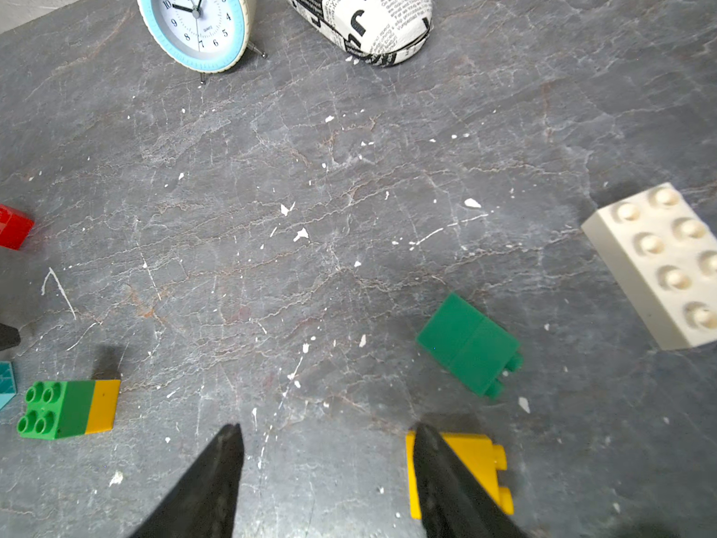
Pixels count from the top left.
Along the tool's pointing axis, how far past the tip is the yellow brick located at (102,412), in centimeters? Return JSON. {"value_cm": 8.5}
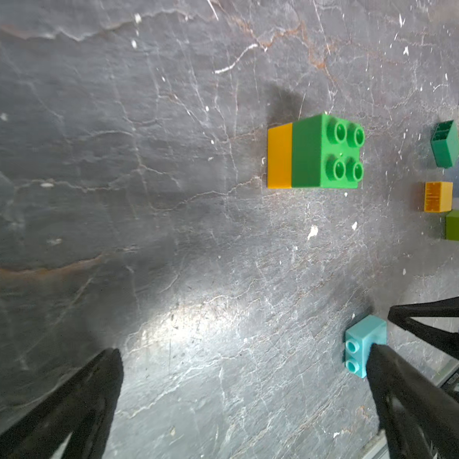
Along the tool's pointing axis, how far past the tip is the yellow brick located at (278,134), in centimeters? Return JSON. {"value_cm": 8.2}
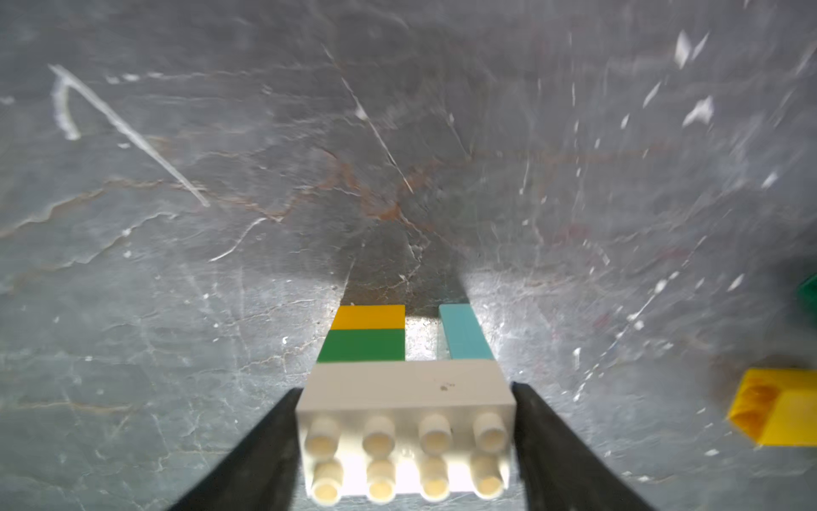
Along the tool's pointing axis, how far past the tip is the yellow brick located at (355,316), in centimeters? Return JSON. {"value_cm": 3.8}
